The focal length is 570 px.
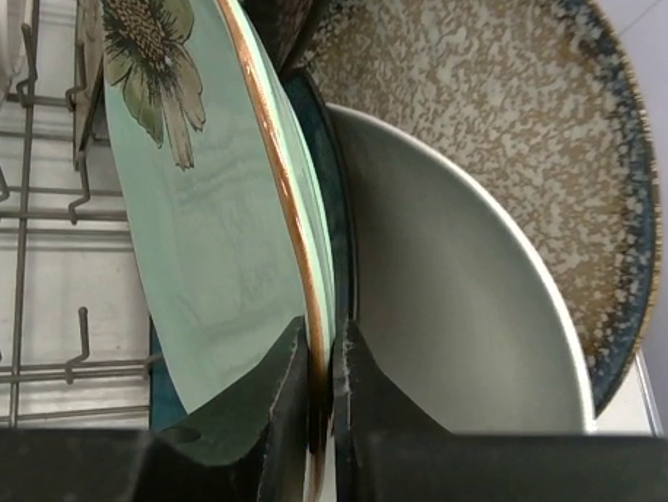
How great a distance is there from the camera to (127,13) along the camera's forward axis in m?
0.21

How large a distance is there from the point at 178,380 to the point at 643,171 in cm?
20.1

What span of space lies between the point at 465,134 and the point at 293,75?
87 millimetres

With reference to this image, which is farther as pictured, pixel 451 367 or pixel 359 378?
pixel 451 367

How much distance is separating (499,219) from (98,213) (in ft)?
1.07

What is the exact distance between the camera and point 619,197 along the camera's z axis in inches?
8.24

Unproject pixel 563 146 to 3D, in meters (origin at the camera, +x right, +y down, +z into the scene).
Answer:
(0.093, -0.042, 0.231)

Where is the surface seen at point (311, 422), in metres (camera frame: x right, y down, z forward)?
(-0.005, 0.039, 0.129)

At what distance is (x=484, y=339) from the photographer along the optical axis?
0.19 meters

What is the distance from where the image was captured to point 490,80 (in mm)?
258

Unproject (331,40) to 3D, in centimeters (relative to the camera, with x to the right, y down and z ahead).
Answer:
(-0.1, -12.6, 34.6)

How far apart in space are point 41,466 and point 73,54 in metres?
0.46

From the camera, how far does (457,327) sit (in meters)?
0.21

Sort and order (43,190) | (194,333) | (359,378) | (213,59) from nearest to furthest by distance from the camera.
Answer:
(359,378)
(213,59)
(194,333)
(43,190)

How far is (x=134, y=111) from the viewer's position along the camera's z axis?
0.23 meters

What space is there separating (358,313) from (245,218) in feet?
0.23

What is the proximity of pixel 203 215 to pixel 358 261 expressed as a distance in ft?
0.21

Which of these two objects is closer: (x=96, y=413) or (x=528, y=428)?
(x=528, y=428)

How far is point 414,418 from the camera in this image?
8.4 cm

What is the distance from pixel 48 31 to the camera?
432mm

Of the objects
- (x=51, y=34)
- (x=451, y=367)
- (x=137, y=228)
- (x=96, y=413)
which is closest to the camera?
(x=451, y=367)

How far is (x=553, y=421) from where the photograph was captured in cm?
15.7

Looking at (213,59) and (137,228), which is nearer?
(213,59)
